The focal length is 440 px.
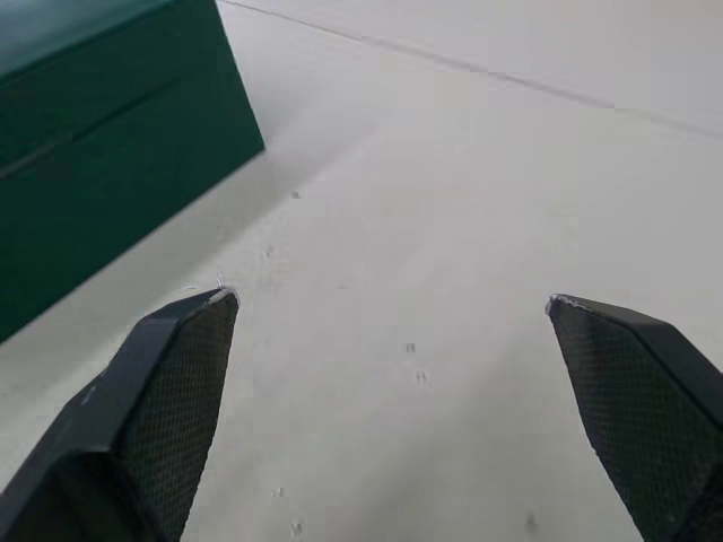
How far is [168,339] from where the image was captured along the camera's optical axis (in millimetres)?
69

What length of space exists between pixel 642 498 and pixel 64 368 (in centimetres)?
20.1

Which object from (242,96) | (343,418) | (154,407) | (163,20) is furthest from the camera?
(242,96)

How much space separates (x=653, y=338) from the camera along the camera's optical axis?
7.1 centimetres

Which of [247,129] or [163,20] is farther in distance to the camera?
[247,129]

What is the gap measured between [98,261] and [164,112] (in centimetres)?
7.6

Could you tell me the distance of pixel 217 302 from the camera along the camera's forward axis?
8.8 cm

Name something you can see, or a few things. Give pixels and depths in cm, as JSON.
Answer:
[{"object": "box", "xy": [102, 102], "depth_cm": 17.6}]

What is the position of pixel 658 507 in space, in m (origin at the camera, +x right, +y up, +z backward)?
(0.045, -0.036, -0.067)

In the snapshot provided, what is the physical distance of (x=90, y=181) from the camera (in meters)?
0.19

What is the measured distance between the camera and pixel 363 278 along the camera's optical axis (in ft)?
0.60

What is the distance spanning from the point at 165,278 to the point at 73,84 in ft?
0.28

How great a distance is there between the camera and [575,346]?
0.300ft

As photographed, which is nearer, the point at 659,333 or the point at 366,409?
the point at 659,333

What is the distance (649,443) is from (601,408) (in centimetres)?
1.3

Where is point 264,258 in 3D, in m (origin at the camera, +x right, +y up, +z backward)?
(-0.043, 0.006, -0.199)

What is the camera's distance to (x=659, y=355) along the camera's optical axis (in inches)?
2.67

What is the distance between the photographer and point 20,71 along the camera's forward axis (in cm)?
15.2
